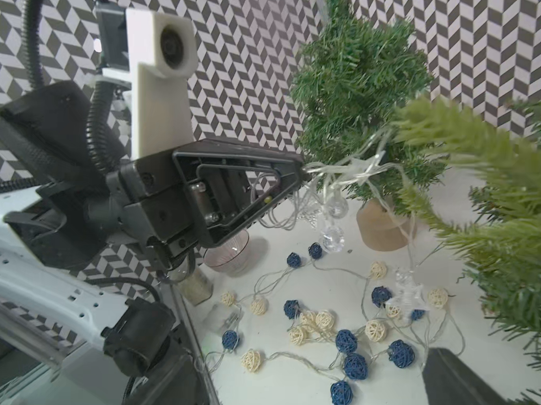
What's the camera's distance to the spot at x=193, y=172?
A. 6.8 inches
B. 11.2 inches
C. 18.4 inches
A

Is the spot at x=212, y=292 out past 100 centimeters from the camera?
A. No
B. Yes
A

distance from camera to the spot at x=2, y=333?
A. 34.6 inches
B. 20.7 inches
B

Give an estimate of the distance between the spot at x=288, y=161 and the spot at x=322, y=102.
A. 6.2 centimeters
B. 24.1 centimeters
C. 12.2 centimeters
B

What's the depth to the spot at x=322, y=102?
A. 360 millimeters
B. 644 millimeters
A

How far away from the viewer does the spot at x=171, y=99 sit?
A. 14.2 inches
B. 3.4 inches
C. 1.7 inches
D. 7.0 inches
D

